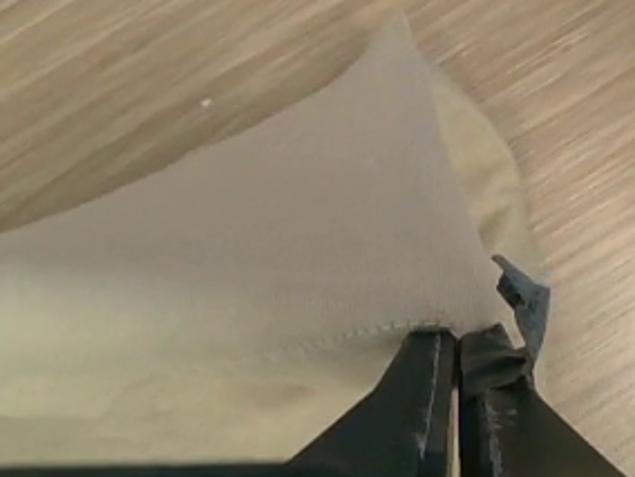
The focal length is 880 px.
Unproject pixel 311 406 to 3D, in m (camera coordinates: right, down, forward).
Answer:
(-0.001, 0.060, 0.321)

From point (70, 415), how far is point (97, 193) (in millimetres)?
81

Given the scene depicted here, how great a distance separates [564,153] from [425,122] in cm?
5.1

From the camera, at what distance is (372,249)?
30.9 centimetres

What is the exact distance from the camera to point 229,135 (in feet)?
1.062

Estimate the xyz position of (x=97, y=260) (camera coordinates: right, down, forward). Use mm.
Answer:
(-76, 8, 327)

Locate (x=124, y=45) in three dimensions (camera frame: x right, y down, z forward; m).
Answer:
(-0.068, -0.069, 0.331)

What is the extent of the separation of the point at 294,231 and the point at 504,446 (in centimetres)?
23.3

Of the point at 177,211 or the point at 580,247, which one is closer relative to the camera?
the point at 580,247

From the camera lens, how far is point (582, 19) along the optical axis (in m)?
0.304

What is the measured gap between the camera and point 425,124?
30.9cm

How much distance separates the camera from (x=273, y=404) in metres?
0.324

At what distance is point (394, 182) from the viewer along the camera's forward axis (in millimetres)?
308

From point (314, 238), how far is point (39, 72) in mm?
116

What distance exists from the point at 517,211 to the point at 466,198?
1.9cm

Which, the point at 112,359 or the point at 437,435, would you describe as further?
the point at 112,359

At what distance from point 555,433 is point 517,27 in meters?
0.240

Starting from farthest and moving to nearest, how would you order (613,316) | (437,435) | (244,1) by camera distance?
(244,1) > (613,316) > (437,435)

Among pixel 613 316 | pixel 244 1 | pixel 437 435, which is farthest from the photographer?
pixel 244 1

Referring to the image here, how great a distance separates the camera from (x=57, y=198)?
0.333 meters

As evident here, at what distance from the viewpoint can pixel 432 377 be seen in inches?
4.46

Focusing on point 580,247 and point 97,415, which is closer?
point 580,247

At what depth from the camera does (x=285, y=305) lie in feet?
1.035
